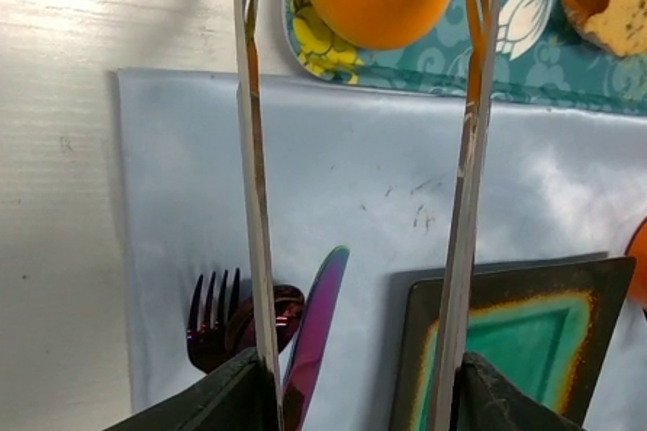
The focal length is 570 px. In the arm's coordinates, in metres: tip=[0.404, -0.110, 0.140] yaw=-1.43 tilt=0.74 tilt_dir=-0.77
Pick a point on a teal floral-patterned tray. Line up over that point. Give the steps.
Teal floral-patterned tray: pixel (546, 67)
Going straight down, the gripper lands at: (203, 236)
Offset right in the image ≈ 0.199 m
Offset up in the image ≈ 0.058 m
Image right, in the arm's axes = (cos(yaw), sin(yaw)) = (cos(-1.43), sin(-1.43)) = (0.140, -0.990)
Image up, in the arm's axes = (-sin(yaw), cos(yaw)) = (0.990, 0.140)
Move = offset right × image right + offset up × image up = 0.199 × (0.140, -0.990) + 0.058 × (0.990, 0.140) = (0.085, -0.189) m
Target = tip + move = (0.404, -0.110) + (0.085, -0.189) = (0.489, -0.299) m
Distance to move = √(0.085² + (-0.189)²) = 0.207 m
Already lined up (within 0.02 m)? 0.207 ≥ 0.02, so no
